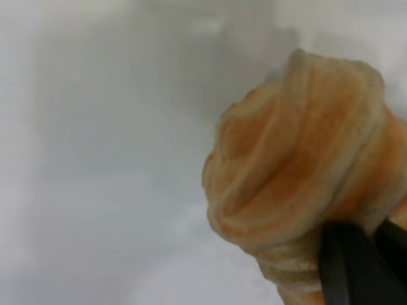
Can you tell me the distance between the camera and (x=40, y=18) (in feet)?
0.386

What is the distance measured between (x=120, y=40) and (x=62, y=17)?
1.8cm

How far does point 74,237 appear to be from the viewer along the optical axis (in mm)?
148

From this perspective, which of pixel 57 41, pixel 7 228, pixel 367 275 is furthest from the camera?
pixel 7 228

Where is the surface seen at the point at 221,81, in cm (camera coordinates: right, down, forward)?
(0.4, -2.6, 13.3)

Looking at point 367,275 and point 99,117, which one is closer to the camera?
point 367,275

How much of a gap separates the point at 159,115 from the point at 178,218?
0.043m

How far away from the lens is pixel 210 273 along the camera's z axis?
16.5 cm

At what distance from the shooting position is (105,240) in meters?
0.151

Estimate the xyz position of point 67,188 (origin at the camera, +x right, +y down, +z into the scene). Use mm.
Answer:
(-50, 11, 140)

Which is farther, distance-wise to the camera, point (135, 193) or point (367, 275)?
point (135, 193)

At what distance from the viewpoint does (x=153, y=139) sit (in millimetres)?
138

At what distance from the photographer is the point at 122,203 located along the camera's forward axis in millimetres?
145

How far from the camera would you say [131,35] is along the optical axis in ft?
0.404

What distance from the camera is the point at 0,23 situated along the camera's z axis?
0.116 meters

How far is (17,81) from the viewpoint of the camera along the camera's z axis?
12.3 centimetres

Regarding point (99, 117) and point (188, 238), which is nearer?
point (99, 117)

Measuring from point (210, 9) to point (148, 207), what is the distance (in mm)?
74

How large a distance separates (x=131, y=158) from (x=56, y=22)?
0.049 metres

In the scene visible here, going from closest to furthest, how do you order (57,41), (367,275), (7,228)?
1. (367,275)
2. (57,41)
3. (7,228)

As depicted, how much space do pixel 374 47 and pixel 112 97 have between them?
9.3cm

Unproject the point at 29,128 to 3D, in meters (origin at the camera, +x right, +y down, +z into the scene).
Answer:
(-0.058, -0.009, 0.129)

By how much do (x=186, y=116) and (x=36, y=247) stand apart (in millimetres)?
75
